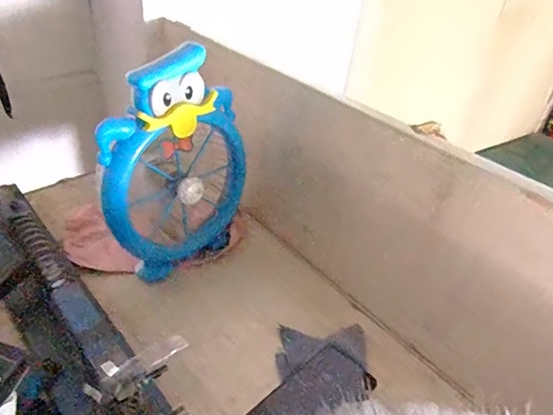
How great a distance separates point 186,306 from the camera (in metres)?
0.70

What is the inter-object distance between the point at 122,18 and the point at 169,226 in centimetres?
72.9

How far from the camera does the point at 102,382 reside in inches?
15.27

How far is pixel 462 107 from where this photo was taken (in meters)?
2.50

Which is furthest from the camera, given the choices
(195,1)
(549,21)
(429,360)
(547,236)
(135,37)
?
(549,21)

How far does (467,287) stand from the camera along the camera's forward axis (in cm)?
58.1

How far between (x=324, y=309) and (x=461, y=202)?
0.24 metres

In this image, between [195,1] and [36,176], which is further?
[36,176]

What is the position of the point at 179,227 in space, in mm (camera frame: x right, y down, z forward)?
(-149, 31, 736)

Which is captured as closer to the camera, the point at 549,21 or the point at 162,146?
the point at 162,146

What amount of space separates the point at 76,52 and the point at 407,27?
128.6 cm

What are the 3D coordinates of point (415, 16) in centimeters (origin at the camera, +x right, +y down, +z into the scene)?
(50.8, -70.6, 196.0)

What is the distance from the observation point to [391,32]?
196.2cm

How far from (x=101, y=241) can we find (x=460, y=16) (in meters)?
1.81

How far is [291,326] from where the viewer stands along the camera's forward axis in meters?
0.67

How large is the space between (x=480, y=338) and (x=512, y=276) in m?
0.09

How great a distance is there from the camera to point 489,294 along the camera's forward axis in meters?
0.56

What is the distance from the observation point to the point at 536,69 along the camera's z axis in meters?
2.55

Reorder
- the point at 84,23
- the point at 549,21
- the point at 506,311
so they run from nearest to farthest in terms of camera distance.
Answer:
the point at 506,311 < the point at 84,23 < the point at 549,21

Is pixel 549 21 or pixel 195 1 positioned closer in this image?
pixel 195 1

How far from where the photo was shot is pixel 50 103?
1.28 meters

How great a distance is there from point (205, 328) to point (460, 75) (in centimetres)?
203.5

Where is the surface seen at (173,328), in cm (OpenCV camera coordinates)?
(-14.5, 17.0, 66.2)
